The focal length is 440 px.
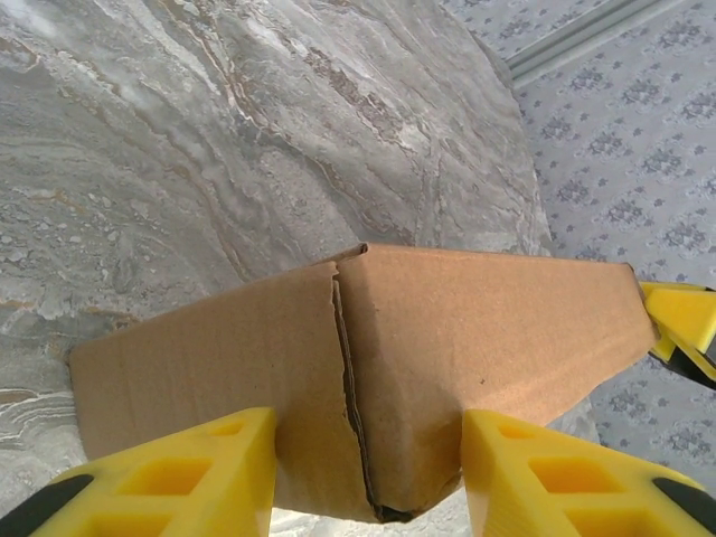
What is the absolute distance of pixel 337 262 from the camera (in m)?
0.088

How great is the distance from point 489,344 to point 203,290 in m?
0.170

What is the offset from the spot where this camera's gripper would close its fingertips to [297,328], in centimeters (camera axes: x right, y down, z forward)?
(-1.5, -2.2, 0.0)

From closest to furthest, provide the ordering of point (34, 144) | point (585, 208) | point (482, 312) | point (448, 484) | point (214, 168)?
point (448, 484) < point (482, 312) < point (34, 144) < point (214, 168) < point (585, 208)

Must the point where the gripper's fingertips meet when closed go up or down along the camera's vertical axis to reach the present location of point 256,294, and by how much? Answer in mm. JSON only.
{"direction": "up", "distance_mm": 29}

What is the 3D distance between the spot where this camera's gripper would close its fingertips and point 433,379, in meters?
0.018

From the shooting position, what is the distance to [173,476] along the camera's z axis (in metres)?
0.072

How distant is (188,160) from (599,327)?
0.747 feet

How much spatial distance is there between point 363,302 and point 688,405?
732 mm

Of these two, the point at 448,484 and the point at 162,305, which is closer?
the point at 448,484

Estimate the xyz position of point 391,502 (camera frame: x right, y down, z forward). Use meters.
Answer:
(0.005, 0.043, 0.081)

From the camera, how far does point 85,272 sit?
0.196 metres

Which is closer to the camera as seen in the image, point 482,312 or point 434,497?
point 434,497

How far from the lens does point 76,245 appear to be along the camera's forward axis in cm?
19.5

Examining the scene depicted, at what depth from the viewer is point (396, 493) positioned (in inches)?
3.17

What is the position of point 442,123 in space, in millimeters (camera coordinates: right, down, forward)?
(90, -166, 500)

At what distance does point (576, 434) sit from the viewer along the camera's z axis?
57.1cm

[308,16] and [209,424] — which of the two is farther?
[308,16]

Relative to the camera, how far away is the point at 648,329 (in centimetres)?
26.8

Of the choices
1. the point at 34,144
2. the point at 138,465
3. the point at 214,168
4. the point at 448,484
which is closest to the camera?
the point at 138,465

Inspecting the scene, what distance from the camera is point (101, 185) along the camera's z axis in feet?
0.687

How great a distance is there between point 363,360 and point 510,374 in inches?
2.09

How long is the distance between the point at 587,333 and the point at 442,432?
11.6 cm

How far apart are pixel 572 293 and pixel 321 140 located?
0.227 m

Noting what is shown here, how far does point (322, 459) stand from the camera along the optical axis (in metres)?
0.090

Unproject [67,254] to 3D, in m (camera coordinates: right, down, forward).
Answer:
(-0.131, -0.006, 0.192)

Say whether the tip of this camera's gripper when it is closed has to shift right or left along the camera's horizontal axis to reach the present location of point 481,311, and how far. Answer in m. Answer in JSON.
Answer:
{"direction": "right", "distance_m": 0.030}
